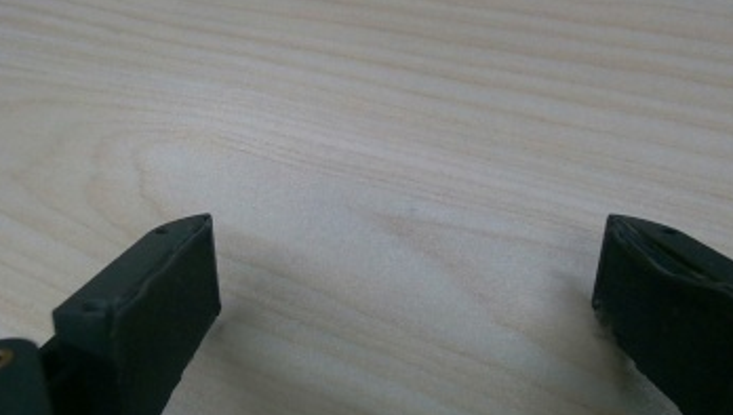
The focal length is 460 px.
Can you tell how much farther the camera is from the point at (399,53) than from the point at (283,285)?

3.5 cm.

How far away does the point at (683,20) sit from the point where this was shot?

14.3 cm.

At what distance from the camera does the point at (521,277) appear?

10.4 cm.

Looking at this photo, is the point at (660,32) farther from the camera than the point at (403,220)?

Yes.

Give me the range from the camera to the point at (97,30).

15.2 cm.

